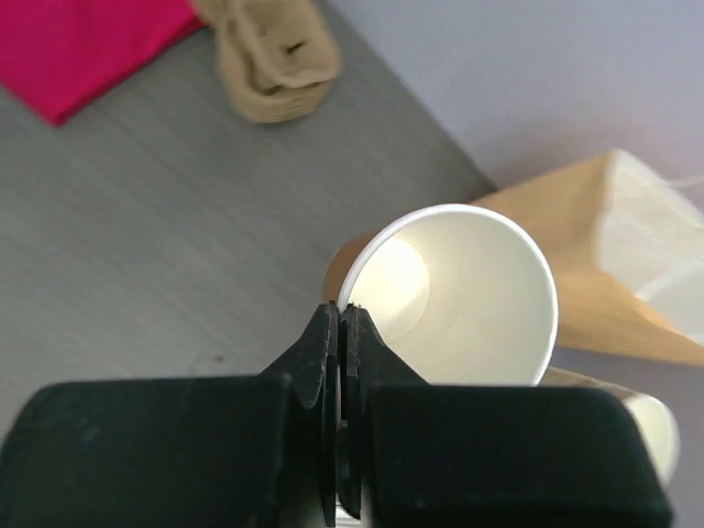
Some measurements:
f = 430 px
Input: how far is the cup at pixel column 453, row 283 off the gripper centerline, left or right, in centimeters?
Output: Centering the tool tip on the cup at pixel column 453, row 283 calls for a sideways translation of 5.0 cm to the right.
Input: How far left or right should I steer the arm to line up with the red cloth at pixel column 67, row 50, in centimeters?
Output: I need to move sideways to line up with the red cloth at pixel column 67, row 50, and the move is 27.9 cm to the left.
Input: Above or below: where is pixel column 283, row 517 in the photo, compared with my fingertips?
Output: Pixel column 283, row 517 appears below the fingertips in the photo.
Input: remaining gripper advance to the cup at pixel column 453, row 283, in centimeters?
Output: Ignoring sideways offset, the cup at pixel column 453, row 283 is ahead of the fingertips along the tool axis by 4.2 cm.
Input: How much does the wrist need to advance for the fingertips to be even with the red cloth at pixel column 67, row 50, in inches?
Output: For the fingertips to be even with the red cloth at pixel column 67, row 50, the arm must advance 13.6 in.
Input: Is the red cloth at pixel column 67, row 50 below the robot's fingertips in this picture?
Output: No.
